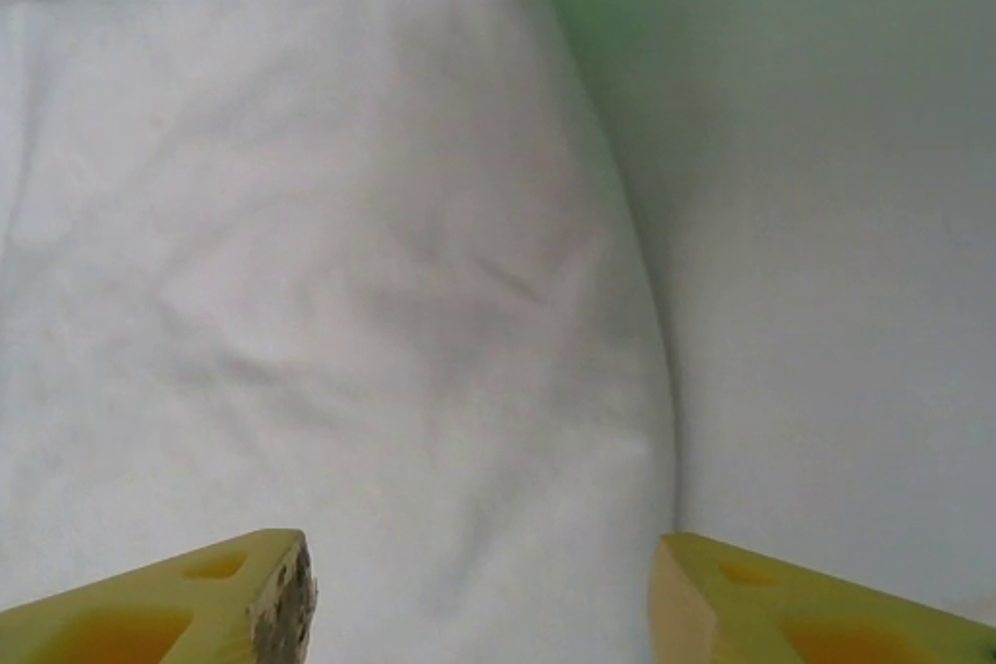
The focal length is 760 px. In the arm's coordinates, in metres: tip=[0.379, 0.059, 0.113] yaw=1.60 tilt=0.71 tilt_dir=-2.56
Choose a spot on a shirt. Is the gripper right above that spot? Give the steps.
Shirt: at (300, 372)
Where the gripper would land: (635, 486)
Error right in the image ≈ -0.065 m
Error up in the image ≈ 0.026 m
Image right, in the arm's axes = (cos(yaw), sin(yaw)) = (cos(1.60), sin(1.60)) = (-0.029, 1.000)
Image up, in the arm's axes = (-sin(yaw), cos(yaw)) = (-1.000, -0.029)
Move = error right × image right + error up × image up = -0.065 × (-0.029, 1.000) + 0.026 × (-1.000, -0.029) = (-0.024, -0.066) m
Goal = tip + move = (0.379, 0.059) + (-0.024, -0.066) = (0.355, -0.007) m
Distance to move = √((-0.024)² + (-0.066)²) = 0.070 m
Lined up (within 0.02 m)? 0.070 ≥ 0.02, so no
